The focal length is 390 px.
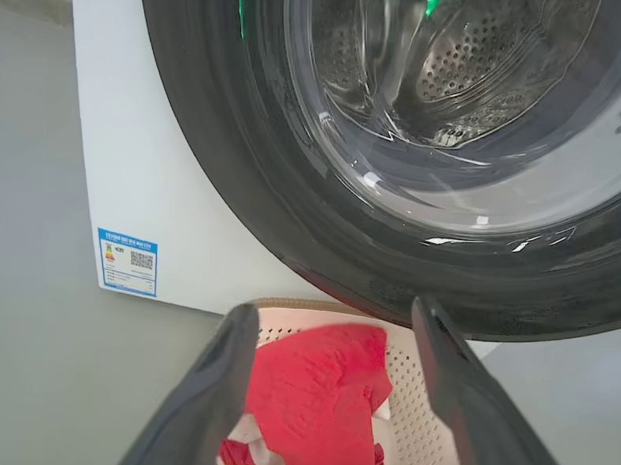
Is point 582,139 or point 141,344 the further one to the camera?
point 141,344

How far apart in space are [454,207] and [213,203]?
0.244 meters

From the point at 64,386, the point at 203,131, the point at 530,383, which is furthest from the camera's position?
the point at 530,383

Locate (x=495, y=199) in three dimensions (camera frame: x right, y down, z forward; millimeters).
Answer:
(196, -35, 395)

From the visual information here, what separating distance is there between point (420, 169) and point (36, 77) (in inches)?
27.58

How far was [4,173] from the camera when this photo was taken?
0.592 m

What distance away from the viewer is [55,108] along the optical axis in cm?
68.4

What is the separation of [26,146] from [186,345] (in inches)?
16.12

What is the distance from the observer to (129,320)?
51.2 centimetres

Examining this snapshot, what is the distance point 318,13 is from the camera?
29.7 cm

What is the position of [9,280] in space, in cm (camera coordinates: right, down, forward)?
(-36.8, 6.0, 49.9)

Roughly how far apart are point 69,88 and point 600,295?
2.738ft

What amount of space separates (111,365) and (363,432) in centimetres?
30.0

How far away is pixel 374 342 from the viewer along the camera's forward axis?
17.55 inches

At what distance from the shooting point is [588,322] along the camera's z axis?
0.292 meters

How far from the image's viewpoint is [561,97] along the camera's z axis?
1.105 ft

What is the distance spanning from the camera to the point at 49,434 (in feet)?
1.313

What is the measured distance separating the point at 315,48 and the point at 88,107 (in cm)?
19.6

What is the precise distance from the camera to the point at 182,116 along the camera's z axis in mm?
314

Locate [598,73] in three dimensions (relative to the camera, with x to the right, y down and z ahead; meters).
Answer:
(0.253, -0.141, 0.317)

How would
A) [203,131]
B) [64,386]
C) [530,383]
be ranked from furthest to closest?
[530,383] → [64,386] → [203,131]

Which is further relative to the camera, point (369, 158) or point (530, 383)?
point (530, 383)
